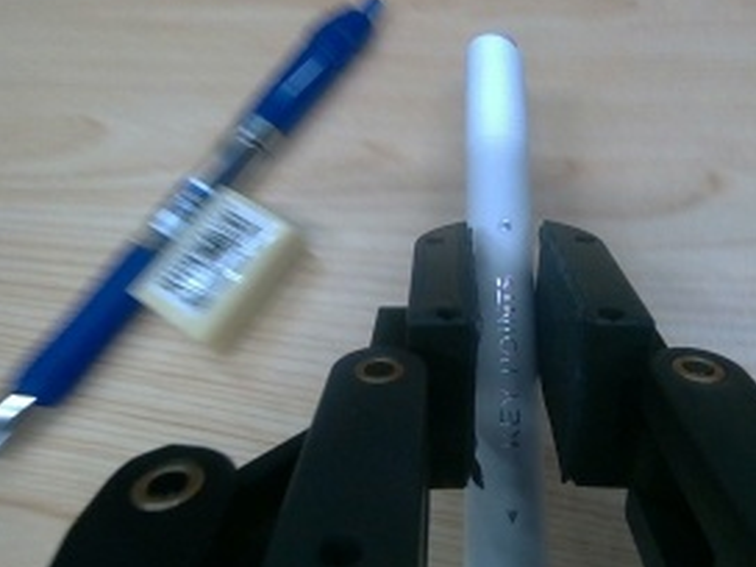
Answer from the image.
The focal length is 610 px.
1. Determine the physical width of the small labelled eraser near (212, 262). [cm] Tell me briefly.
The width across the small labelled eraser near (212, 262) works out to 3.1 cm.
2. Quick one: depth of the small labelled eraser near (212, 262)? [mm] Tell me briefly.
The small labelled eraser near (212, 262) has a depth from the camera of 131 mm.
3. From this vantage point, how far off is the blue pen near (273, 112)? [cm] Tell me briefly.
In this image, the depth of the blue pen near (273, 112) is roughly 15.4 cm.
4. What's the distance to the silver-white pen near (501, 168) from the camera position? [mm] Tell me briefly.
The distance between the lens and the silver-white pen near (501, 168) is 112 mm.
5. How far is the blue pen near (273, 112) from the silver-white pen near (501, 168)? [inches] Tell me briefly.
The blue pen near (273, 112) and the silver-white pen near (501, 168) are 2.8 in apart.
